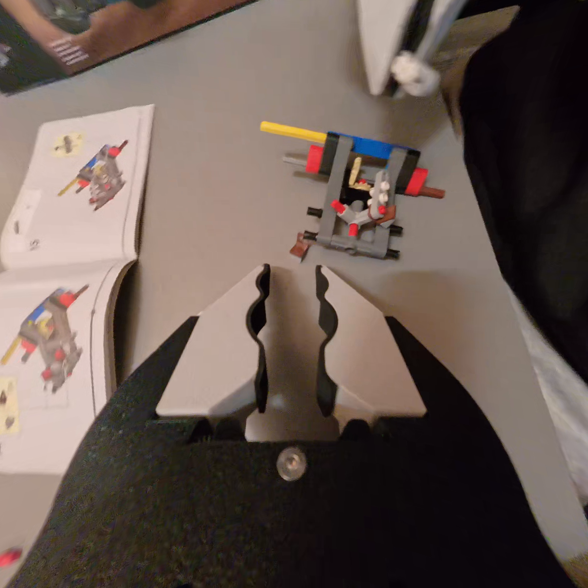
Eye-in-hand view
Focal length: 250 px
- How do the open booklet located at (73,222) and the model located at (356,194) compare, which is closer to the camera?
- Looks like the model.
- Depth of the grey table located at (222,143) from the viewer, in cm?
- Looks like 18.8 centimeters.
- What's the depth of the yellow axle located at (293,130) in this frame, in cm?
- That's 14.8 centimeters.
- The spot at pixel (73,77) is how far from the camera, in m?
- I'd say 0.225 meters.
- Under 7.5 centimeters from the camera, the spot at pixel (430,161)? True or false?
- False.
